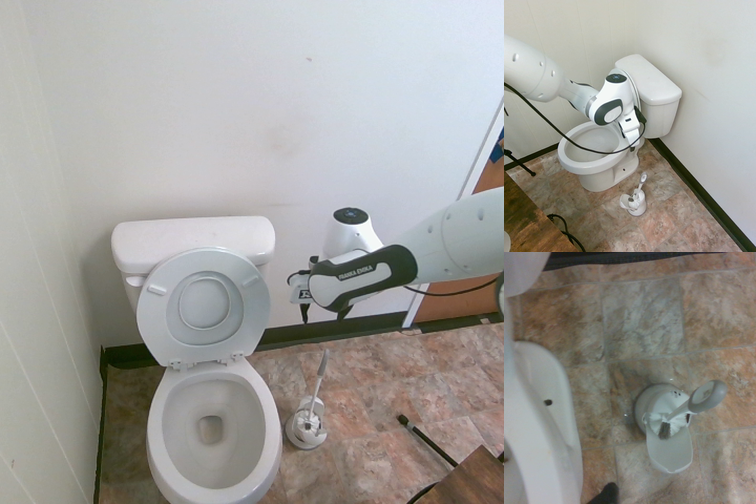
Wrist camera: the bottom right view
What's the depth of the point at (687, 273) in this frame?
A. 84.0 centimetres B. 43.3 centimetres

A.

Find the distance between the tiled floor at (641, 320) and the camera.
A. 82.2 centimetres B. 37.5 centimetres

A.

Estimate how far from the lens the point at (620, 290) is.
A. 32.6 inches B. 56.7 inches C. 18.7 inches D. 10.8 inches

A.

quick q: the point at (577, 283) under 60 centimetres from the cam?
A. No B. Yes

A.

